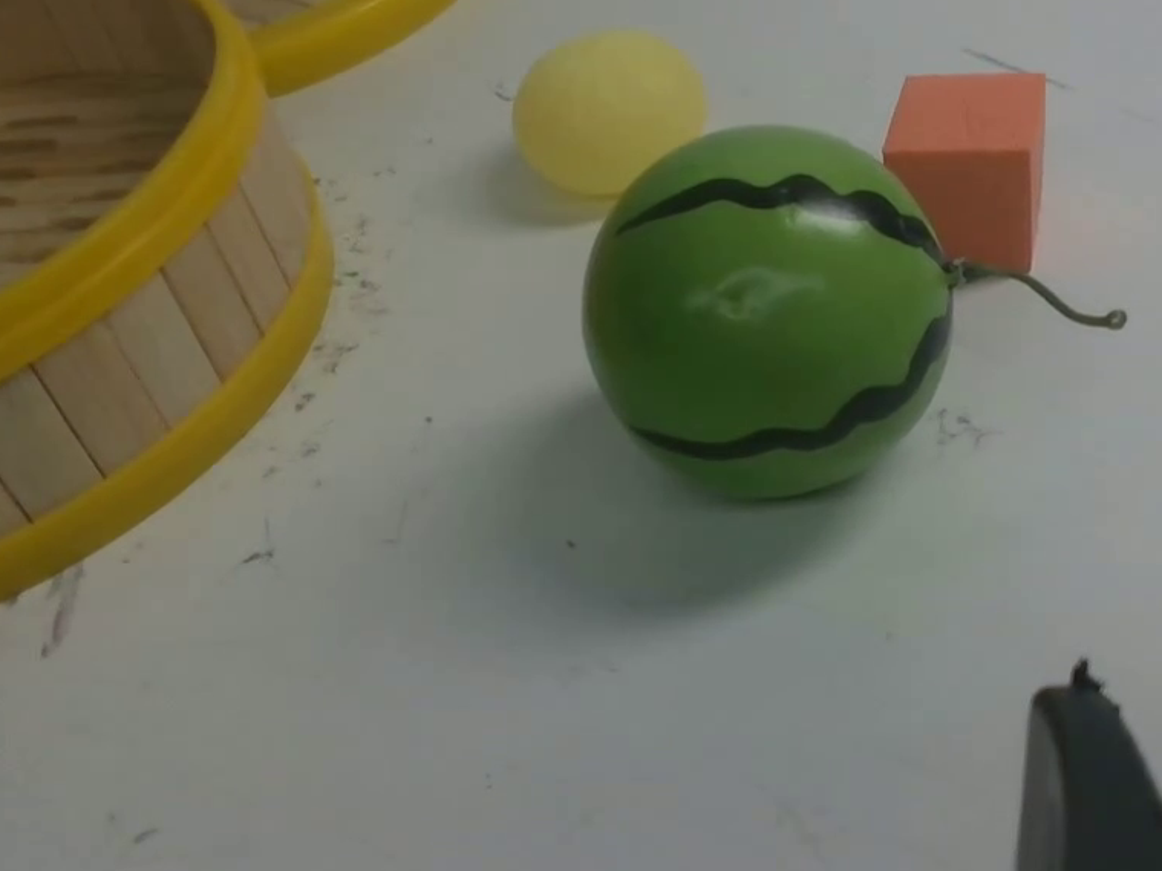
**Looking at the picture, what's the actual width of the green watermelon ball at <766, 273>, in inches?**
Looks like 2.9 inches.

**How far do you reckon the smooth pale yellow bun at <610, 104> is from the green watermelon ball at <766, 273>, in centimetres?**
About 14.3 centimetres.

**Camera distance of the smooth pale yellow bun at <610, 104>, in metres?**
Close to 0.379 metres.

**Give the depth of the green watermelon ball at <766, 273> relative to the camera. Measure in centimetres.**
Around 25.5 centimetres.

